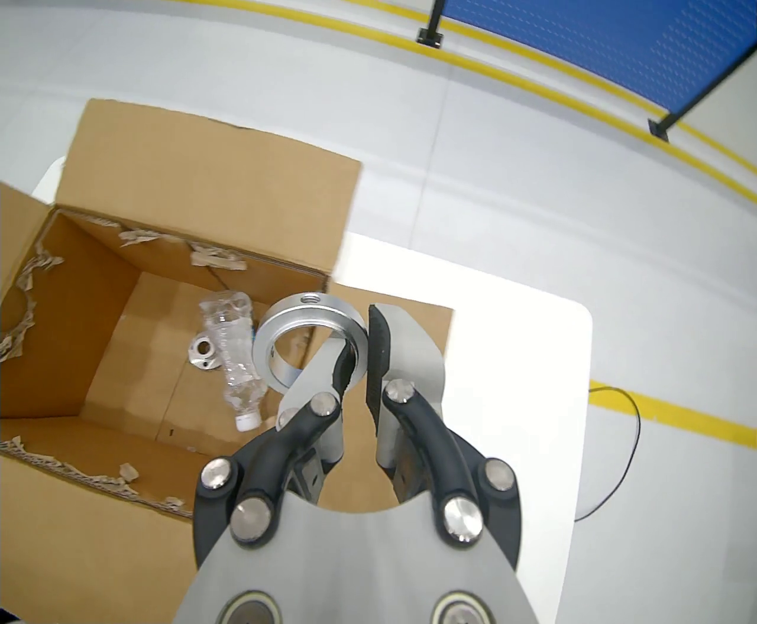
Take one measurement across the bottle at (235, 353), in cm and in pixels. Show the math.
Real size ≈ 18.6 cm
Endpoints: (223, 292), (250, 429)
Size in pixels = √((250 - 223)² + (429 - 292)²) = 140 px
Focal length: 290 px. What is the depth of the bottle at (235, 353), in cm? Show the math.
Distance from the camera = focal length · real size / size in pixels = 290 · 18.6 / 140 = 38.5 cm
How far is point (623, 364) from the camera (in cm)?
112.8
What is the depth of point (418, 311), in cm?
27.3
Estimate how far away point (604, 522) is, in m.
1.00
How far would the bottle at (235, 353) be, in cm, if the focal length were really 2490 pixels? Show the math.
Distance from the camera = focal length · real size / size in pixels = 2490 · 18.6 / 140 = 330.8 cm
